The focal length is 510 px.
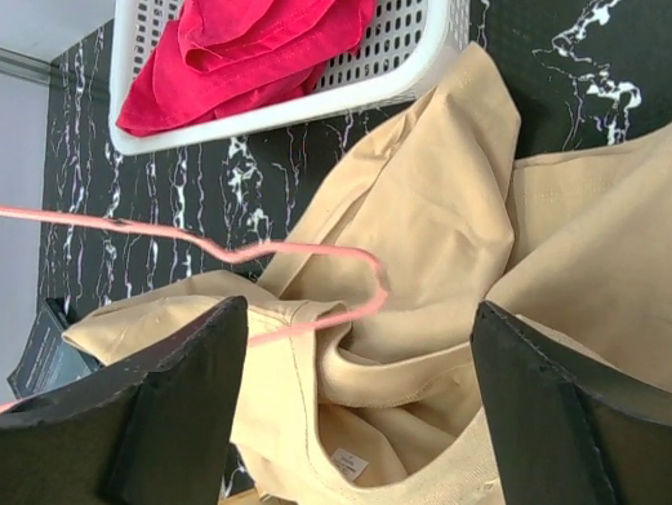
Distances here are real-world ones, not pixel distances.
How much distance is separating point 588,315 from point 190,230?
42.0 centimetres

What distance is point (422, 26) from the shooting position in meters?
0.371

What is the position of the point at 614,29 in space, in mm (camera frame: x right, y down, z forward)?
(167, -134, 291)

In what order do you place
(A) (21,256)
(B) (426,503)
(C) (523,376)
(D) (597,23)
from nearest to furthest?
1. (C) (523,376)
2. (B) (426,503)
3. (D) (597,23)
4. (A) (21,256)

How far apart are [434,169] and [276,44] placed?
6.53 inches

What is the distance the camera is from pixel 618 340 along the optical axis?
0.872 feet

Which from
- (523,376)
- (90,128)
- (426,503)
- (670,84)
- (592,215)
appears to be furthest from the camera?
(90,128)

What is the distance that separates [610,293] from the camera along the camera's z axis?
26.0 cm

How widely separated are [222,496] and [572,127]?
44.8 cm

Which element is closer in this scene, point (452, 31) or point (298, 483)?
point (452, 31)

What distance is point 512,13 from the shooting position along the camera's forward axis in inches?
13.13

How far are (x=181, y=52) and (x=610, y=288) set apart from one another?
0.349 meters

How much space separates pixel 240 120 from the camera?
345mm

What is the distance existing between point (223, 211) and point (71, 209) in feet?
1.199

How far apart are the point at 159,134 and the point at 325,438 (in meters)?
0.271

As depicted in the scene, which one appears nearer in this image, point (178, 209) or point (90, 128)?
point (178, 209)

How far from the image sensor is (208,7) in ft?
1.297

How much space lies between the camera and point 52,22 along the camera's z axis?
2.412 feet

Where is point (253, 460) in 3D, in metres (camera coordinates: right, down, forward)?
(-0.062, 0.156, 0.384)

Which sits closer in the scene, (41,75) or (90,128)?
(90,128)

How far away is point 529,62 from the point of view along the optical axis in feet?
1.063

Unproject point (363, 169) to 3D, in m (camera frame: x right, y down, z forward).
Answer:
(0.020, -0.061, 0.373)

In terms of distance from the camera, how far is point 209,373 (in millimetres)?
116
